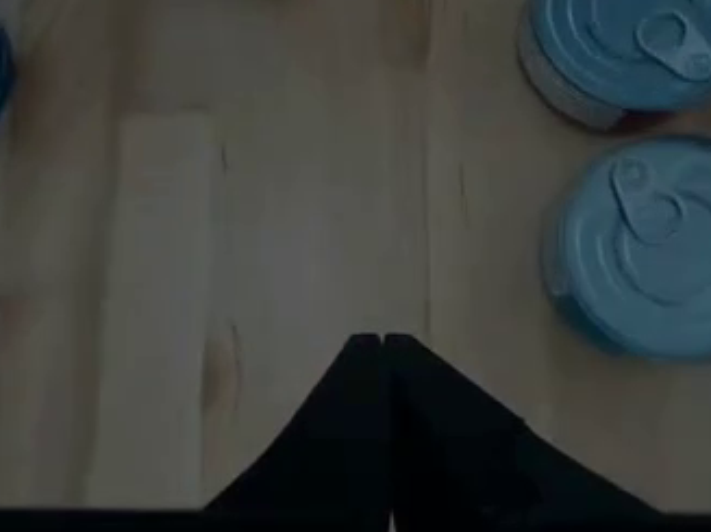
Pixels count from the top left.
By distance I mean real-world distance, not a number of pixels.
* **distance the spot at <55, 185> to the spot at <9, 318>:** 5.9 cm
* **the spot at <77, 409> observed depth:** 28.3 cm
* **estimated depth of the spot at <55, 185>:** 29.8 cm
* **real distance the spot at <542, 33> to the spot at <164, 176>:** 16.4 cm
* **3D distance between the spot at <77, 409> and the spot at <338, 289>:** 11.7 cm
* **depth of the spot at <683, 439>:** 28.2 cm
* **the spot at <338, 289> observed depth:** 29.1 cm
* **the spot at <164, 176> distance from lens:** 29.8 cm
